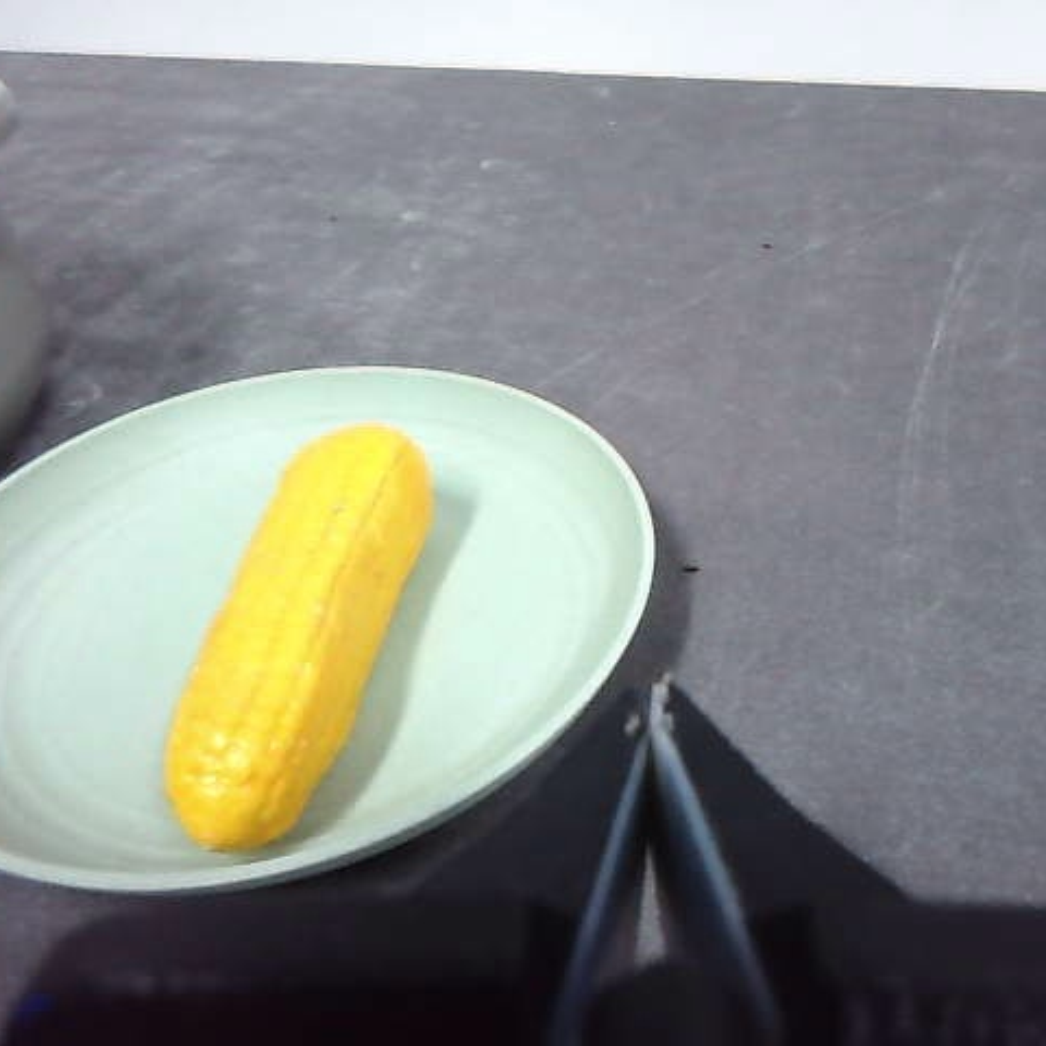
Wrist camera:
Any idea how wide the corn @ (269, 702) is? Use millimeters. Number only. 39
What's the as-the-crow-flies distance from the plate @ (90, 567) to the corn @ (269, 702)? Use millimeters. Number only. 119
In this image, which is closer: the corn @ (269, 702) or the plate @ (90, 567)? corn
